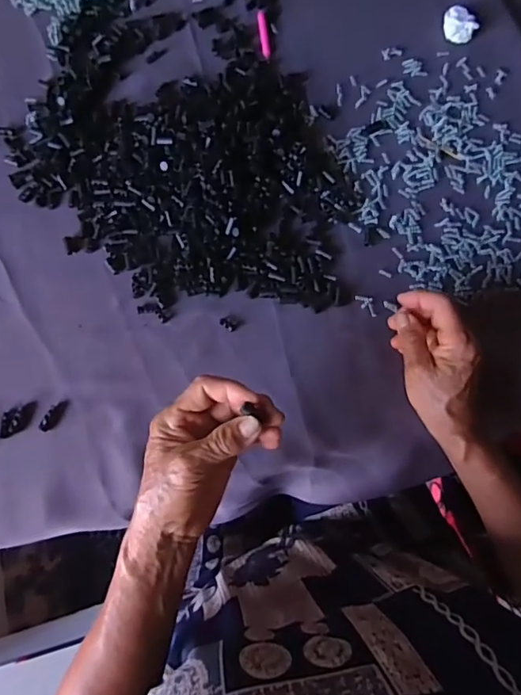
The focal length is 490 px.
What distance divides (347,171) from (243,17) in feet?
0.807

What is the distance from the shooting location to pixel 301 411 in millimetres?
463

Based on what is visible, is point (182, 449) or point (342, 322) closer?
point (182, 449)

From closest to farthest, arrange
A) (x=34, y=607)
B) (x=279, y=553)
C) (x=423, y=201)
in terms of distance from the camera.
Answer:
(x=279, y=553) → (x=423, y=201) → (x=34, y=607)

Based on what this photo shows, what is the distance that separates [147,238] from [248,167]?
12.8cm

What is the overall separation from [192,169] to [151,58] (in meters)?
0.192

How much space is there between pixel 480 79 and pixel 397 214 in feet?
0.664

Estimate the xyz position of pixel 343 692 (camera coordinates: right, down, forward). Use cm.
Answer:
(4.1, 17.1, 25.6)

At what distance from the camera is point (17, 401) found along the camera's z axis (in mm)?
469

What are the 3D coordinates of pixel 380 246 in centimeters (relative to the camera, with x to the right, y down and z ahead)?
(12.3, -10.5, 50.2)

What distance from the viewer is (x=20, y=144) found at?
1.769ft

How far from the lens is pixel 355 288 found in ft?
1.607

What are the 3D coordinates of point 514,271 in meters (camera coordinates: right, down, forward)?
(0.254, -0.077, 0.495)

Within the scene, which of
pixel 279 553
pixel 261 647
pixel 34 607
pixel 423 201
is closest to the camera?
pixel 261 647

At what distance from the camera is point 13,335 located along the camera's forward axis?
0.485 m

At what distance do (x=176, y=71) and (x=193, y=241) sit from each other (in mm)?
230

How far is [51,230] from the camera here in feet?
1.672

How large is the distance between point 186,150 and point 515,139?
35.8 cm

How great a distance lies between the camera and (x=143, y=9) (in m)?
0.586

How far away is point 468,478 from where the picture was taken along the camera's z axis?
1.372ft

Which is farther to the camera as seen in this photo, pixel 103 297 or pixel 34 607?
pixel 34 607

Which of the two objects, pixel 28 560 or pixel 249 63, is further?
pixel 28 560

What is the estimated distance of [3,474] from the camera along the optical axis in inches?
17.88
